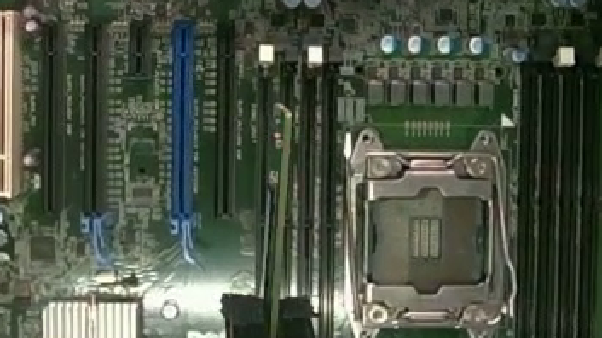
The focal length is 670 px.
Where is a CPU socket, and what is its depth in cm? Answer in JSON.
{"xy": [428, 239], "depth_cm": 31.7}
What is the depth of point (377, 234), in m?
0.32
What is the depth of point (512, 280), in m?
0.31
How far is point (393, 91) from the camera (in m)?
0.31
